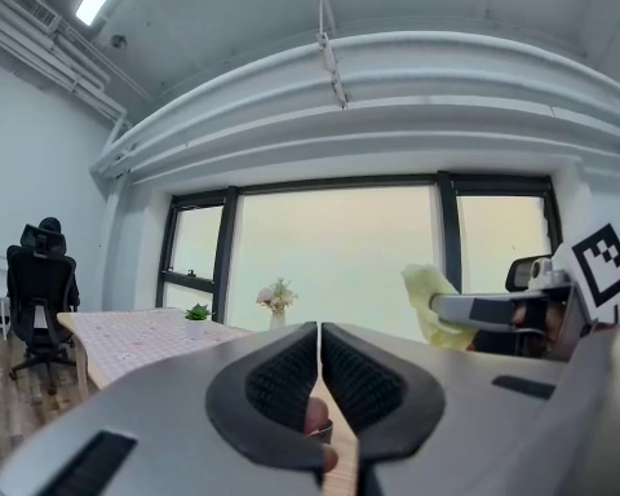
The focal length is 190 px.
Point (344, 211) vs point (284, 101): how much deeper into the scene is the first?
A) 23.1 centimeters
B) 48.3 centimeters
B) 48.3 centimeters
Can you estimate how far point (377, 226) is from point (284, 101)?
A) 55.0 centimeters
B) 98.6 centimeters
B) 98.6 centimeters
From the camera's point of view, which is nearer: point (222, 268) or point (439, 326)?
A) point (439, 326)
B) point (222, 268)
A) point (439, 326)
